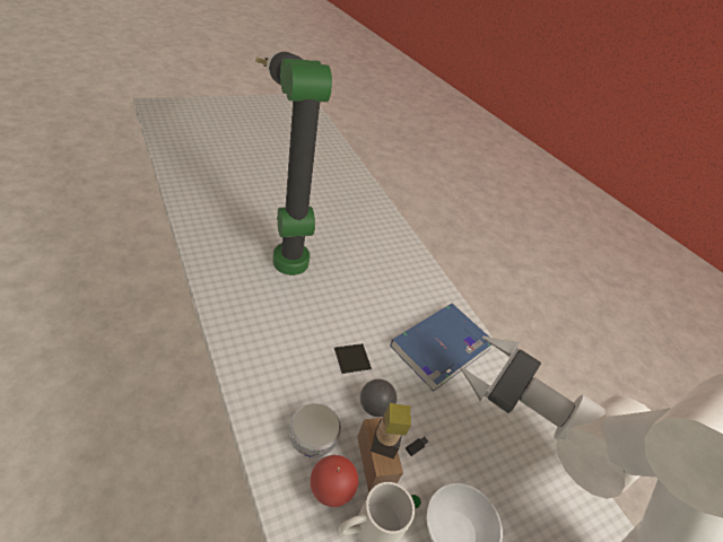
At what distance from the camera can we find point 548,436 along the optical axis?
3.073ft

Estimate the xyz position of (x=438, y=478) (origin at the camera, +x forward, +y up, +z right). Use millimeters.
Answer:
(838, -351, 131)

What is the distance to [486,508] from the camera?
0.783m

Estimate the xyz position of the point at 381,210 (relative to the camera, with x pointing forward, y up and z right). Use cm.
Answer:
(133.9, 16.4, 5.3)

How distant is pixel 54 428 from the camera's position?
142.6cm

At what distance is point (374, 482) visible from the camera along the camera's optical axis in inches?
30.46

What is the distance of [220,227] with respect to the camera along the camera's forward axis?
3.849 ft

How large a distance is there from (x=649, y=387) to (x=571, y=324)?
37.3 cm

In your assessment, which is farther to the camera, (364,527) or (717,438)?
(364,527)

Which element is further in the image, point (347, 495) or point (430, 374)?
point (430, 374)

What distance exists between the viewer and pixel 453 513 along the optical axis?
79.7cm

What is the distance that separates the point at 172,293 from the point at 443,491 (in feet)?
4.529

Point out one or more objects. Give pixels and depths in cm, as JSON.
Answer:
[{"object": "mug", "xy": [384, 512], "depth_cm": 77.8}, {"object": "can", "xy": [314, 430], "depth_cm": 81.9}, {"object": "tile", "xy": [353, 358], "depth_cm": 97.5}, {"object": "book", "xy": [441, 346], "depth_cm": 101.2}]

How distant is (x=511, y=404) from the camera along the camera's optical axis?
769mm

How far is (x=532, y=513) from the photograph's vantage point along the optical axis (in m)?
0.826

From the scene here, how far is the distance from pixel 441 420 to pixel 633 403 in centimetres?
32.1

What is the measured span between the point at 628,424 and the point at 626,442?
0.024m
